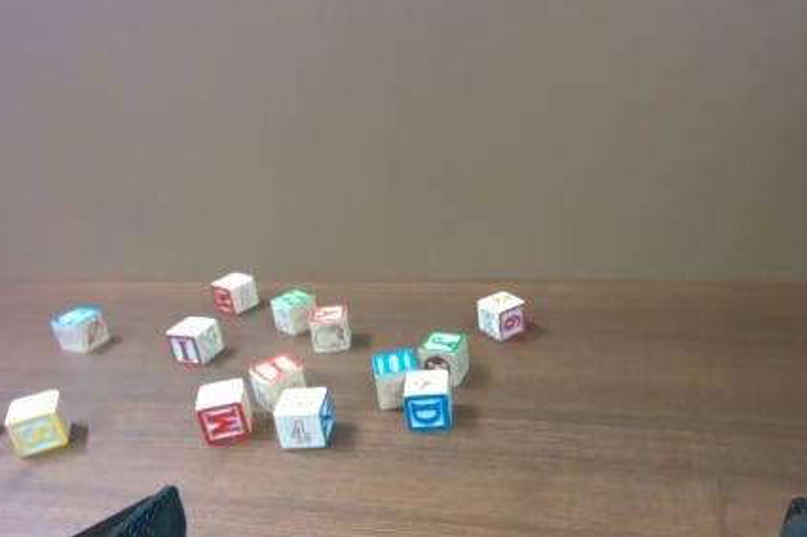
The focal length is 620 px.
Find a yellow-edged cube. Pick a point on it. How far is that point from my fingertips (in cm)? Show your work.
Where the fingertips would meet: at (481, 527), depth ≈ 9.5 cm
Yellow-edged cube: at (38, 429), depth ≈ 42.0 cm
Ahead = object depth - fingertip depth = 42.0 - 9.5 = 32.5 cm
Right of the fingertips ≈ -30.5 cm
Down from the fingertips ≈ 5.4 cm
Distance = √(ahead² + right² + down²) = √(32.5² + (-30.5)² + 5.4²) = 44.9 cm
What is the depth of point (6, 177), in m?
0.677
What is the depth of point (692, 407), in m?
0.429
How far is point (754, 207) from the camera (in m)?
0.573
